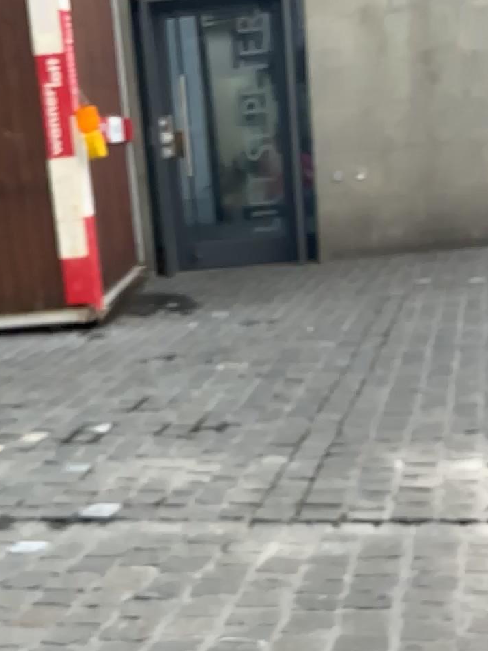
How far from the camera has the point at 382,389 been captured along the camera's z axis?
13.4 feet

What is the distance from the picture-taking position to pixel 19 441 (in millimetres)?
3792

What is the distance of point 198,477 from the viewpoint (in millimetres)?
3222

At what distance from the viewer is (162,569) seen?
95.7 inches

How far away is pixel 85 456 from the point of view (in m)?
3.54

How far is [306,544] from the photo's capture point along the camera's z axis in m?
2.55
